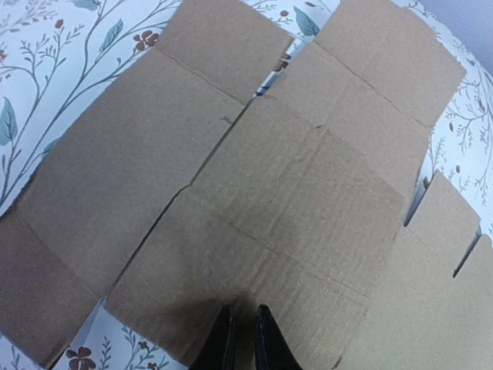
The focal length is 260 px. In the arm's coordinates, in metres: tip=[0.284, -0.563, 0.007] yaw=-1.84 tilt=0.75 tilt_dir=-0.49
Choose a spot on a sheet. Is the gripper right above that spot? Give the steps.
Sheet: at (65, 49)
Where the gripper would land: (243, 314)
Gap right in the picture ≈ -0.106 m
Gap up in the picture ≈ 0.129 m
Picture right, in the arm's axes = (cos(yaw), sin(yaw)) = (cos(-1.84), sin(-1.84)) = (-0.266, -0.964)
Picture up, in the arm's axes = (-sin(yaw), cos(yaw)) = (0.964, -0.266)
Move = gap right × picture right + gap up × picture up = -0.106 × (-0.266, -0.964) + 0.129 × (0.964, -0.266) = (0.153, 0.068) m
Target = tip + move = (0.284, -0.563) + (0.153, 0.068) = (0.437, -0.495) m
Distance to move = √(0.153² + 0.068²) = 0.167 m
Lined up (within 0.02 m)? 0.167 ≥ 0.02, so no
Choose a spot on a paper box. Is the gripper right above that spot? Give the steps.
Paper box: at (163, 215)
Where the gripper would land: (243, 314)
Gap right in the picture ≈ -0.033 m
Gap up in the picture ≈ 0.040 m
Picture right, in the arm's axes = (cos(yaw), sin(yaw)) = (cos(-1.84), sin(-1.84)) = (-0.266, -0.964)
Picture up, in the arm's axes = (-sin(yaw), cos(yaw)) = (0.964, -0.266)
Move = gap right × picture right + gap up × picture up = -0.033 × (-0.266, -0.964) + 0.040 × (0.964, -0.266) = (0.047, 0.021) m
Target = tip + move = (0.284, -0.563) + (0.047, 0.021) = (0.331, -0.542) m
Distance to move = √(0.047² + 0.021²) = 0.051 m
Lined up (within 0.02 m)? 0.051 ≥ 0.02, so no
